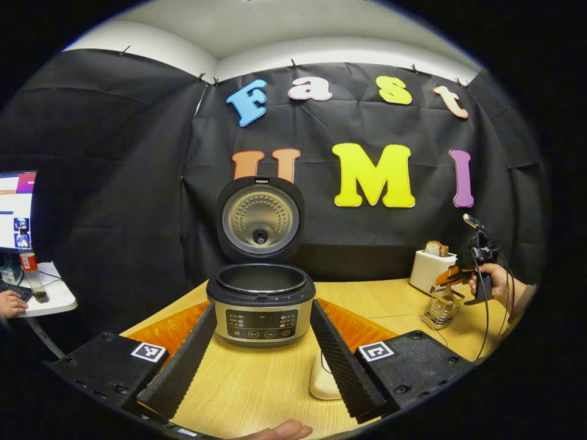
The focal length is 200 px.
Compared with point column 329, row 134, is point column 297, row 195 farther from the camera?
No.
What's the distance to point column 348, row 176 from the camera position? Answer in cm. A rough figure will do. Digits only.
71
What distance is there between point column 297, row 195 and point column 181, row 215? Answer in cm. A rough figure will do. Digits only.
63
